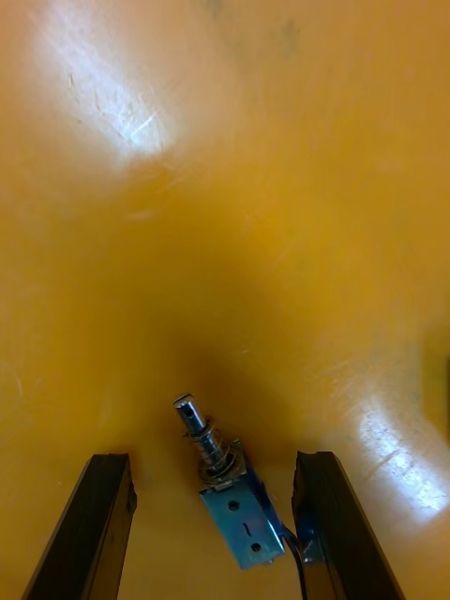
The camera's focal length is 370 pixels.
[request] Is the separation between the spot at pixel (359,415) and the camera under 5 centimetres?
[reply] nope
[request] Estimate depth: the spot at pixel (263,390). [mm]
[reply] 106 millimetres or so.
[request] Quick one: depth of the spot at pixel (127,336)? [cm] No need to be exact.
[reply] 10 centimetres.
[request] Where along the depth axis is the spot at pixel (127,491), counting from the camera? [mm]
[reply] Maybe 98 millimetres.
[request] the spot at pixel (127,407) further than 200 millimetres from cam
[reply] nope
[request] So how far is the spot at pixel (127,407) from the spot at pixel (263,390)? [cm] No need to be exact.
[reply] Around 4 centimetres.
